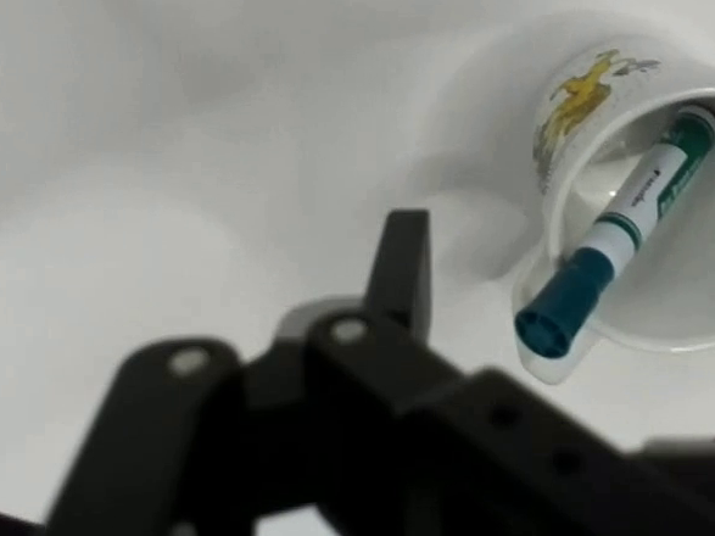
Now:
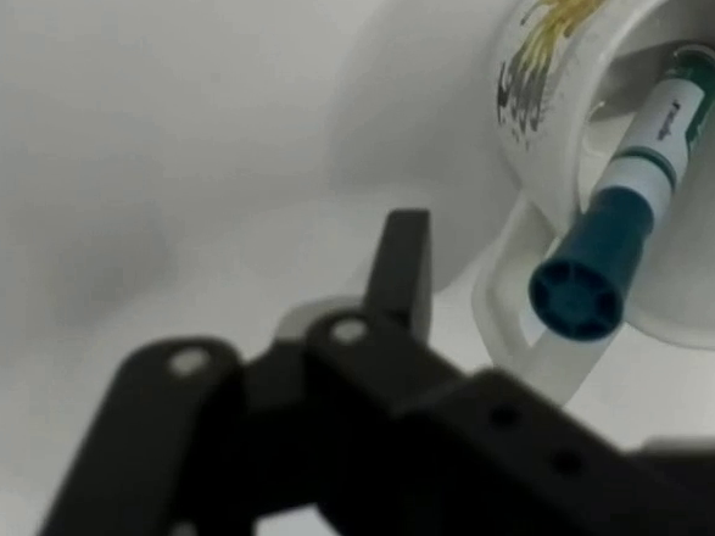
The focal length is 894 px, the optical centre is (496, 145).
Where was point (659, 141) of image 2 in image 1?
[632, 207]
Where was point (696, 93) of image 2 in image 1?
[678, 158]
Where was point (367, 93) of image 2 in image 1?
[441, 140]
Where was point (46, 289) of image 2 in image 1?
[224, 270]
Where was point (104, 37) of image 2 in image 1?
[258, 106]
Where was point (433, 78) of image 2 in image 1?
[490, 128]
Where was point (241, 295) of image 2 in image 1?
[354, 277]
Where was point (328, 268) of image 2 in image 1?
hidden
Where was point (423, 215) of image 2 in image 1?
on the gripper
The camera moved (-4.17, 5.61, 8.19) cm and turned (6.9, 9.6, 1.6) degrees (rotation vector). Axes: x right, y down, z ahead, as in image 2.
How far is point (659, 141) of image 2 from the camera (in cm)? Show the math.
In image 1: (632, 207)
Lens distortion: small
Without the rotation = (632, 207) rotated by (-6.9, -9.6, -1.6) degrees = (485, 314)
Disparity in x = 485 - 659 = -174 px
Pixels from centre = 485 - 496 = -11 px
Depth = (focal length * move right - pixels from centre * move ahead) / disparity = (894 * (-4.17) - (-11) * 8.19) / (-174) = (-3727.98 - (-90.09)) / (-174) = -3637.89 / (-174) = 20.9 cm
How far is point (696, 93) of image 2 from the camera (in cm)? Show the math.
In image 1: (678, 158)
Lens distortion: small
Without the rotation = (678, 158) rotated by (-6.9, -9.6, -1.6) degrees = (528, 262)
Disparity in y = 262 - 93 = 169 px
Pixels from centre = 262 - 145 = 117 px
Depth = (focal length * move down - pixels from centre * move ahead) / disparity = (894 * 5.61 - 117 * 8.19) / 169 = (5015.34 - 958.23) / 169 = 4057.11 / 169 = 24.0 cm
